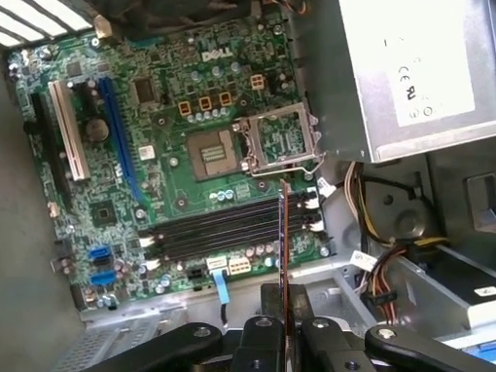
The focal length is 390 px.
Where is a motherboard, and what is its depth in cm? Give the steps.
Pixel: (168, 138)
Opposite edges: (42, 184), (316, 123)
Size in pixels = √((316 - 42)² + (184 - 123)²) = 281 px
Actual size ≈ 25.1 cm
Distance from the camera = focal length × actual size / size in pixels = 390 × 25.1 / 281 = 34.8 cm
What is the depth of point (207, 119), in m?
0.343
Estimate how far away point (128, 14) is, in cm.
23.9
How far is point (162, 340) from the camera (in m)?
0.106
